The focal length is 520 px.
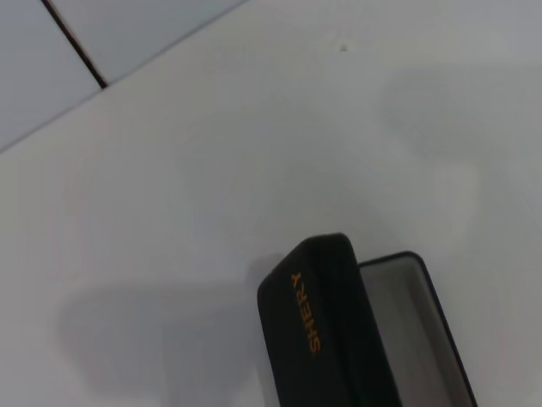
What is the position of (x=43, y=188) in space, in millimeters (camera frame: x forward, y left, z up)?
(299, 130, 9)

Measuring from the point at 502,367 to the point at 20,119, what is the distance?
11.35 inches

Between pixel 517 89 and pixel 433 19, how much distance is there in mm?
66

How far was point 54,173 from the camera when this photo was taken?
0.993 ft

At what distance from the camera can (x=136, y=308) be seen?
0.267 m

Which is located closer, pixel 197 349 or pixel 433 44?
pixel 197 349

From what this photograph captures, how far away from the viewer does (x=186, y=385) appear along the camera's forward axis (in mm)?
251

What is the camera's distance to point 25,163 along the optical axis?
307 millimetres

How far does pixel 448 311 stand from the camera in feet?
0.833

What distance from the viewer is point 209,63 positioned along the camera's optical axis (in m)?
0.321

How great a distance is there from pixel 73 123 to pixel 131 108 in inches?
1.41

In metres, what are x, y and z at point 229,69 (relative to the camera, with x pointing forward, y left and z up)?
(0.319, 0.025, 0.082)

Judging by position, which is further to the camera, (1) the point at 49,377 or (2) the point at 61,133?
(2) the point at 61,133

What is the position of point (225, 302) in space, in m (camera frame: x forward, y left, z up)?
(0.264, 0.023, -0.050)

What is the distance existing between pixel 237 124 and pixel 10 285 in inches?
5.93

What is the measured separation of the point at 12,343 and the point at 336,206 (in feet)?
0.591

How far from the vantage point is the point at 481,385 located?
0.241 meters

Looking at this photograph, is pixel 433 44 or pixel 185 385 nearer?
pixel 185 385

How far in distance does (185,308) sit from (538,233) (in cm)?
18.0

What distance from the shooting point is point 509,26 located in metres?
0.312

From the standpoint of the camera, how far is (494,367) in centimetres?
24.3
